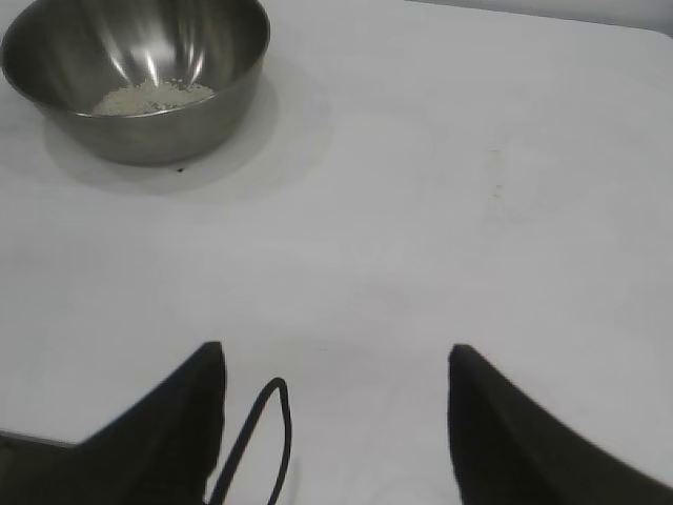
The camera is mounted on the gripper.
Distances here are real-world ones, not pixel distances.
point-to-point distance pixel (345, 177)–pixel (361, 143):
47 mm
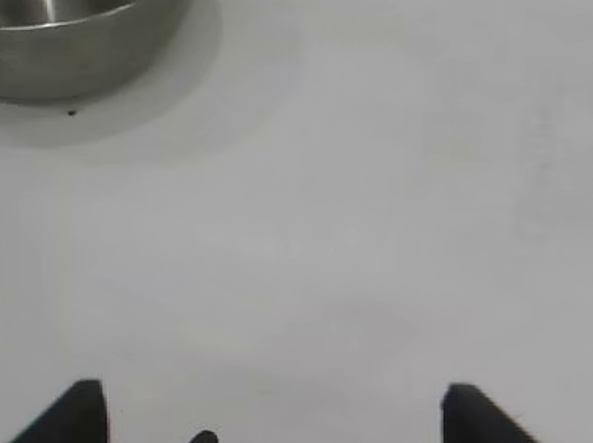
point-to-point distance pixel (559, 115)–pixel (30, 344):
332 mm
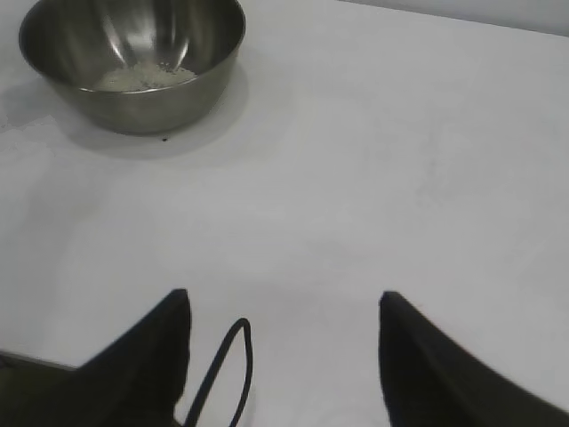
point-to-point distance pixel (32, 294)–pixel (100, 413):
332 mm
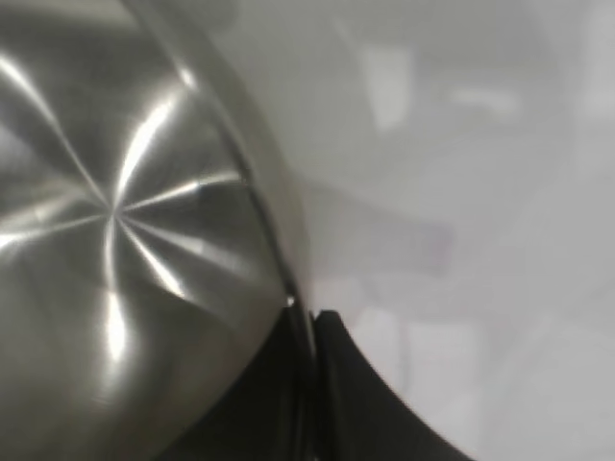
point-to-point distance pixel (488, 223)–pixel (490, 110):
46 mm
